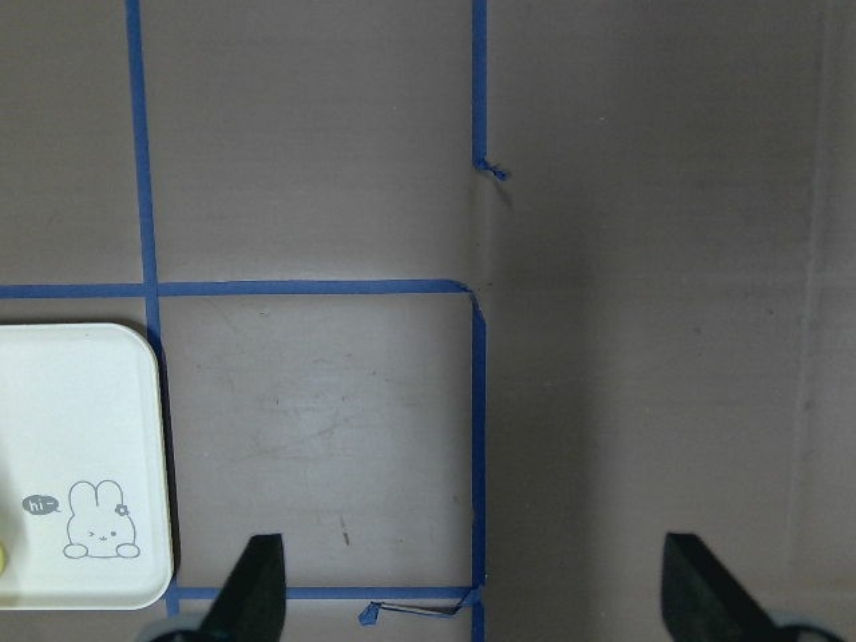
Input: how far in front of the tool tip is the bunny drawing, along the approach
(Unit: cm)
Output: The bunny drawing: 30.3 cm.
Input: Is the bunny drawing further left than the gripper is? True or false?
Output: true
